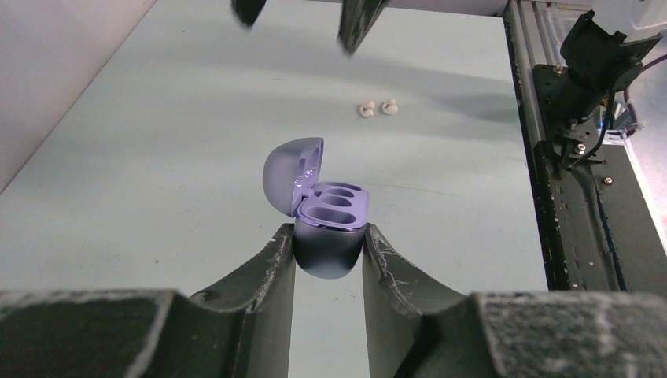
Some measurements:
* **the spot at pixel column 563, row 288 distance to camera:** 0.384 m
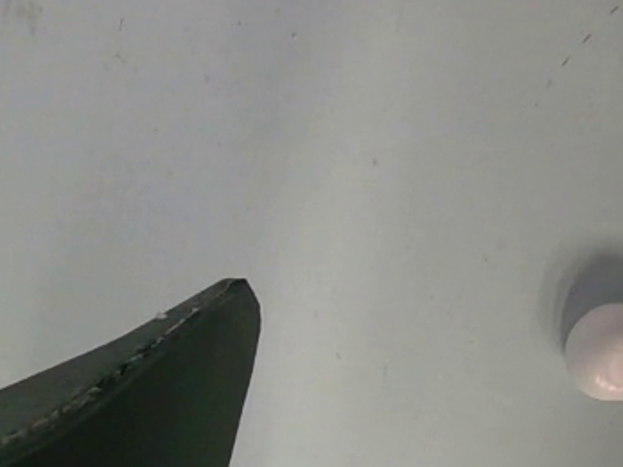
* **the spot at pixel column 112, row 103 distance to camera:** 0.242 m
